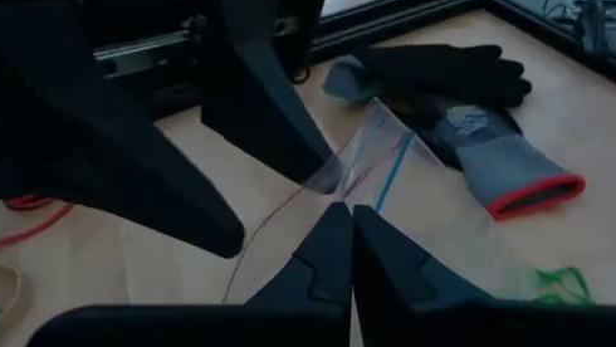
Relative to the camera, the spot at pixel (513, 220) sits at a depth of 33.0 centimetres.
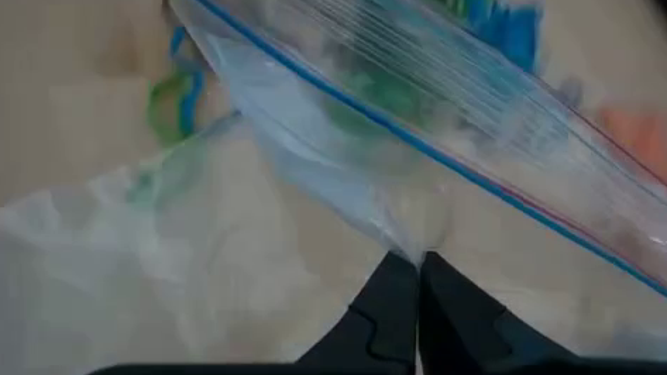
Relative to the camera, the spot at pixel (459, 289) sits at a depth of 7.9 centimetres.
